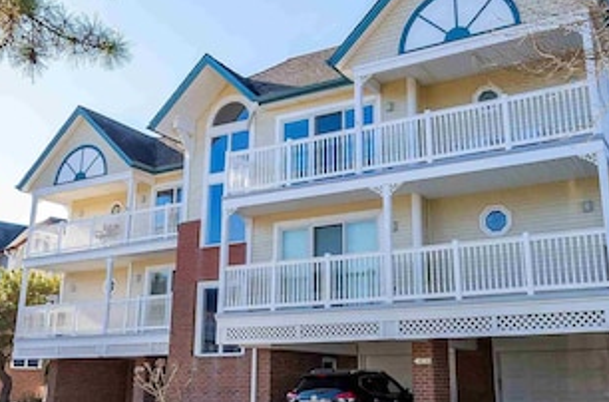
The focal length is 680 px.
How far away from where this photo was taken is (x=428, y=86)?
53.0ft

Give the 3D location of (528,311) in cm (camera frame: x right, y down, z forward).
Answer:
(400, 196, 1198)

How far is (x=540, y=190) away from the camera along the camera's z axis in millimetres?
14334

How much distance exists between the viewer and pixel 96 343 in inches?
816

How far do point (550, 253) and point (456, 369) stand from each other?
15.7ft

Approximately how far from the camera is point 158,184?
23.0m

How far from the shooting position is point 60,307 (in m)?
21.6

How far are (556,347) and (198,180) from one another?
10669 millimetres

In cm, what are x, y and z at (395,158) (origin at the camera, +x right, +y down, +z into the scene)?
(197, -94, 1450)

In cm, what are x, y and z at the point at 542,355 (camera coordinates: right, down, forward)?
(533, 343, 1506)

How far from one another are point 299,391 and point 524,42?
8419 millimetres

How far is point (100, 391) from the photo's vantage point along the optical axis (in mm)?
23296

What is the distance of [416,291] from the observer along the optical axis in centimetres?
1330

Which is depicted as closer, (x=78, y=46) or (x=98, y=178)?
(x=78, y=46)

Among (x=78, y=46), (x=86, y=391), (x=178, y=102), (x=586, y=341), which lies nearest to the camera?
(x=78, y=46)

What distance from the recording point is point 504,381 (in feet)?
50.9

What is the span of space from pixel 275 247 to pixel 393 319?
4.73 m

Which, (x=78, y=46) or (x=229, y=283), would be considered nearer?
(x=78, y=46)

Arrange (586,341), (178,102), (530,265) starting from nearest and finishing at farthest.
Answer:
1. (530,265)
2. (586,341)
3. (178,102)

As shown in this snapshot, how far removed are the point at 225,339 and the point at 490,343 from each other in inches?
239

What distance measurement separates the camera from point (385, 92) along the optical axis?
16284 mm

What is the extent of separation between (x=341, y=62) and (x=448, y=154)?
3902 mm

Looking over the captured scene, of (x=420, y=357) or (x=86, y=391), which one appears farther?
(x=86, y=391)
